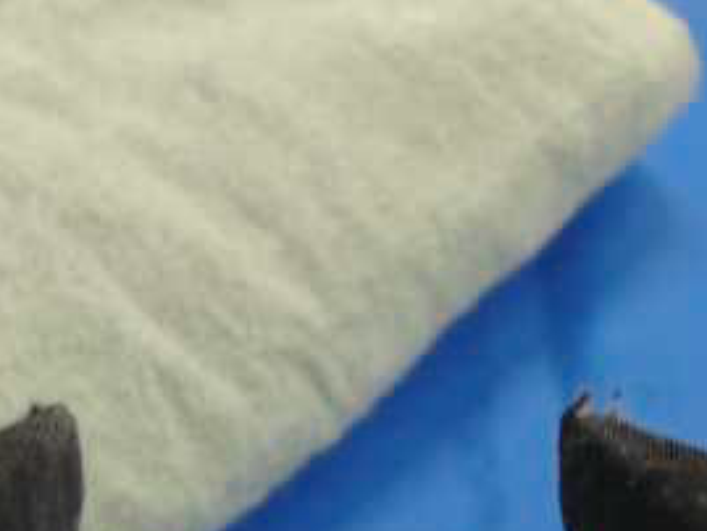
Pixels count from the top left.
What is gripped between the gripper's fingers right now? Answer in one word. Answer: Nothing
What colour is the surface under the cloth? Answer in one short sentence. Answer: The surface is blue.
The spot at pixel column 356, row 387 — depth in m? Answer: 0.420 meters.
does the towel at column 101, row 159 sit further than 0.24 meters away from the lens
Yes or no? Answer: Yes.
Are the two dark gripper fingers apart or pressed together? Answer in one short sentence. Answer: The fingers are wide apart.
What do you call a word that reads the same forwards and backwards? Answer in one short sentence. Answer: It is called a palindrome.
